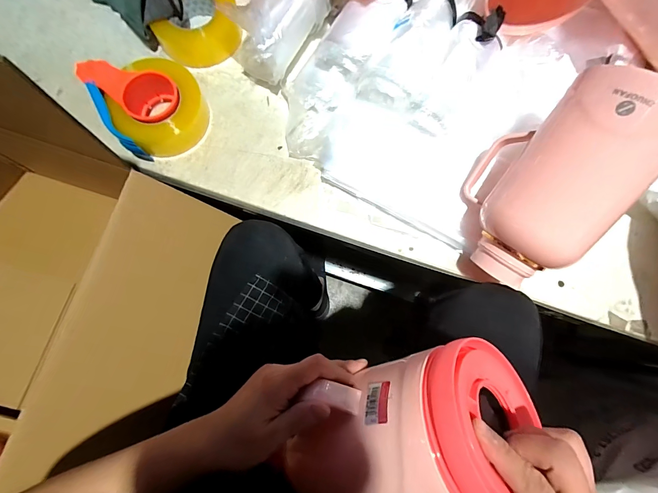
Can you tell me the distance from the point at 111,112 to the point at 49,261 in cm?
50.9

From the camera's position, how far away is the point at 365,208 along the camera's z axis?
0.485 metres

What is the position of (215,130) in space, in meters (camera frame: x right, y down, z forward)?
(-0.178, -0.182, 0.506)

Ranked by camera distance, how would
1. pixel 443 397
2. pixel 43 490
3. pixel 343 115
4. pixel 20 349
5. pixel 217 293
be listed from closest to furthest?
pixel 443 397 → pixel 43 490 → pixel 217 293 → pixel 343 115 → pixel 20 349

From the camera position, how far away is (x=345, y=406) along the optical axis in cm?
29.4

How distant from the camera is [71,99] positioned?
1.664ft

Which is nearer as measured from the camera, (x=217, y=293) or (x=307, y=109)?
(x=217, y=293)

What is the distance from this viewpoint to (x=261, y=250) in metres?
0.437

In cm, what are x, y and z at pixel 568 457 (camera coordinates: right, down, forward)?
(15.7, 13.8, 21.3)

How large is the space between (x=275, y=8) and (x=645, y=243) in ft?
2.122

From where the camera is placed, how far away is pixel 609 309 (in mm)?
465

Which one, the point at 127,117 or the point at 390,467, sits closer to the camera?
the point at 390,467

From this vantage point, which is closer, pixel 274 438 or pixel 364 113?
pixel 274 438

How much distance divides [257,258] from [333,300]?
59.0cm

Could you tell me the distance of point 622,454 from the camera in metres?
0.504

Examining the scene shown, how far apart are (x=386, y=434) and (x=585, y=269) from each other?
0.414m

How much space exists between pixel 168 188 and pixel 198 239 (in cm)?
9.4

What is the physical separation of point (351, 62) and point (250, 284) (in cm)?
34.1

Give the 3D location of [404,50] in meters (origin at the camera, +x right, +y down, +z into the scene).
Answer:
(0.105, -0.274, 0.451)

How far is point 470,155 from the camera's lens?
490 mm

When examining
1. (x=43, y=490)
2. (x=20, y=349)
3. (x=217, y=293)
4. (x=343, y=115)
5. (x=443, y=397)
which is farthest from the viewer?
(x=20, y=349)

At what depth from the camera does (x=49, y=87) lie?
1.595 feet

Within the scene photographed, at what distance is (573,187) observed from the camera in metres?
0.351
